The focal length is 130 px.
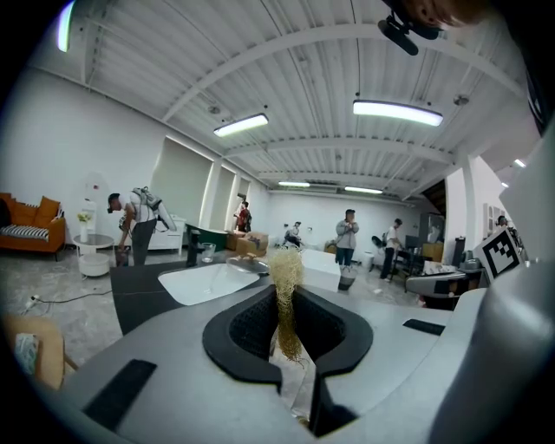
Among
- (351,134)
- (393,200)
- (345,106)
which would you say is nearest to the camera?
(345,106)

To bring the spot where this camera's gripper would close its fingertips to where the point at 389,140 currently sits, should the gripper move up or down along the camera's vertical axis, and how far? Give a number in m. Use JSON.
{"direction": "up", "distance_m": 1.536}

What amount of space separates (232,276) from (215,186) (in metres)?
3.583

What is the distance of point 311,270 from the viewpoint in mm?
1554

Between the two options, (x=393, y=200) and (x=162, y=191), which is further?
(x=393, y=200)

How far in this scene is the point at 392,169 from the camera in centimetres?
270.9

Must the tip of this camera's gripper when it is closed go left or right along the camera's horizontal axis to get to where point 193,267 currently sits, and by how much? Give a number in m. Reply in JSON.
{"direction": "left", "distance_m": 0.448}

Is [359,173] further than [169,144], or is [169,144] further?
[359,173]

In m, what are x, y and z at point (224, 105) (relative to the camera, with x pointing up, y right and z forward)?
(1.987, -0.982, 1.713)

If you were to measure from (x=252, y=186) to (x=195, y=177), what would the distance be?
2300 mm

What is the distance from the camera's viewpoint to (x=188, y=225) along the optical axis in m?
2.638

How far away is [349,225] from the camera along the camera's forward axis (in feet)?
8.049

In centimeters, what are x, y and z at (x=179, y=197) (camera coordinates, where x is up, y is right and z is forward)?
(58.8, -246.5, 271.2)

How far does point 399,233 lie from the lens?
4.059m

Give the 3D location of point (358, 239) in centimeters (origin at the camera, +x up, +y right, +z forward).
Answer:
(-70.5, 295.1, 463.3)

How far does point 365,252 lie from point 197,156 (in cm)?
629.6

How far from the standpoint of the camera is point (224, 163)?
144.10 inches

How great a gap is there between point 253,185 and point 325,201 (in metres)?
2.942

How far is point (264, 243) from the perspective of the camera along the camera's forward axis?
3765 mm

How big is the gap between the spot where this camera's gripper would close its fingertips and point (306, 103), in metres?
2.382

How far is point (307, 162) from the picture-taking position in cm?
351.0

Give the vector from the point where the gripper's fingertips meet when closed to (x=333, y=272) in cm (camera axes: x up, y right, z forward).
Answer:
(-56.8, 61.7, 136.8)

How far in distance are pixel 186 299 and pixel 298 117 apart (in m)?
2.653

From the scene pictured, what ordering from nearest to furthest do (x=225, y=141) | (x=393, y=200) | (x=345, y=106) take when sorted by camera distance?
(x=345, y=106), (x=225, y=141), (x=393, y=200)

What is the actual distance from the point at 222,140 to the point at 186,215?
210.8 centimetres

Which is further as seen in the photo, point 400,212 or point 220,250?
point 400,212

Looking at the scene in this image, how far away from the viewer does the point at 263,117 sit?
1.640 meters
